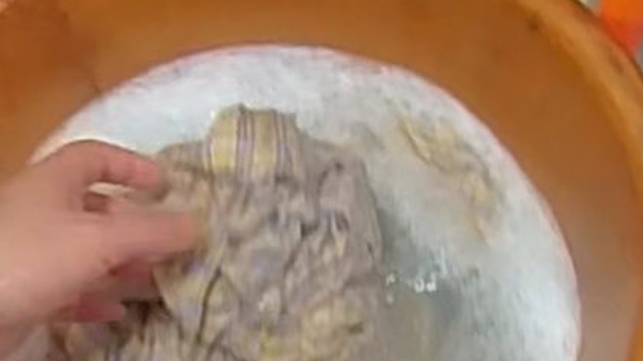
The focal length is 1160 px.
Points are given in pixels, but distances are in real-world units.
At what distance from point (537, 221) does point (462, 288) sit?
5.5 centimetres

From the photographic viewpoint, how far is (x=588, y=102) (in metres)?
0.558

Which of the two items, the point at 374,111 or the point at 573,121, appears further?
the point at 374,111

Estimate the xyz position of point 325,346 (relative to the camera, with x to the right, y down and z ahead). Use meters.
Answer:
(0.002, 0.083, 0.577)

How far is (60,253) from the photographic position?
44.3 centimetres

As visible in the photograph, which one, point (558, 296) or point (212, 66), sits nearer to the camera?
point (558, 296)

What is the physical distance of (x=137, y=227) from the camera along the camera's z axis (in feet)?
1.534

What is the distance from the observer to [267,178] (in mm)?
536

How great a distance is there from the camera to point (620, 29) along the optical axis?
1.926 ft

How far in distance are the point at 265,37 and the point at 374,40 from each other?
2.48 inches

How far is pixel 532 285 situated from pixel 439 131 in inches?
4.06

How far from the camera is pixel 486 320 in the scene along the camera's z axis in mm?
612

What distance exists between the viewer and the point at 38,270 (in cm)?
43.6

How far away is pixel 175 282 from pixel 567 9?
0.761 feet

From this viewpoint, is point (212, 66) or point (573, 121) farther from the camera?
point (212, 66)

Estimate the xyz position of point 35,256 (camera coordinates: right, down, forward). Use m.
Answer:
(-0.105, 0.028, 0.436)

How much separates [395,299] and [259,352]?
0.315 ft

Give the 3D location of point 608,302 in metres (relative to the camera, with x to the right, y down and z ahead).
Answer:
(0.147, 0.062, 0.582)

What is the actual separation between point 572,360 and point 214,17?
0.272 metres

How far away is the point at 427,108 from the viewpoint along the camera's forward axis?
0.655m

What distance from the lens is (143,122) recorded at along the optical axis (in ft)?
2.175
